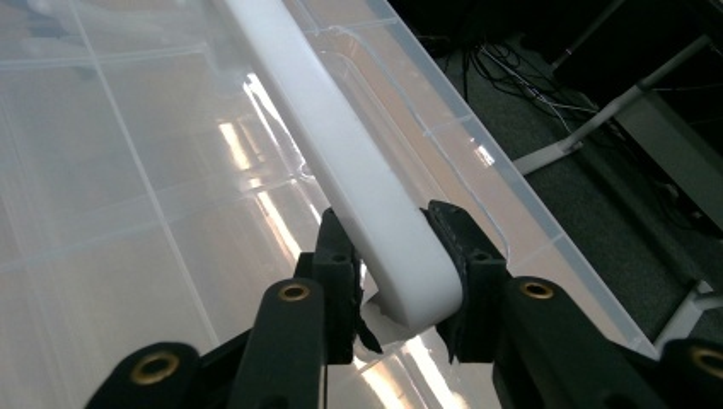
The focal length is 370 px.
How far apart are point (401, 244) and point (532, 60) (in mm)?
2104

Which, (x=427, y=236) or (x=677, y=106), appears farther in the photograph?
(x=677, y=106)

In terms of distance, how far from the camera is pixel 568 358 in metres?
0.054

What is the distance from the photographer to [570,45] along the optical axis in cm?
176.2

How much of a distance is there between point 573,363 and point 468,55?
184.8 cm

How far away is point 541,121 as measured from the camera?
1638mm

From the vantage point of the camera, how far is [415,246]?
0.082 meters

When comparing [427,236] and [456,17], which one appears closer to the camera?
[427,236]

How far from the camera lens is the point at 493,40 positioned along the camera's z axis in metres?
1.796

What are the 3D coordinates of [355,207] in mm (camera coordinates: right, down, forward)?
(-1, 1, 84)

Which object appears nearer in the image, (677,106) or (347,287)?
(347,287)

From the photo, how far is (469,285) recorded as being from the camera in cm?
7.6

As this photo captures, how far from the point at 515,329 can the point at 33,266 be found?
25.3cm

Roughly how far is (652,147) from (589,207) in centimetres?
29.8

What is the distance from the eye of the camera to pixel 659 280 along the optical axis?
1.412 m

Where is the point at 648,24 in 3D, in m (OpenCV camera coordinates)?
(1.161, -0.726, 1.484)

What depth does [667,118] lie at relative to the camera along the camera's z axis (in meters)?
1.271
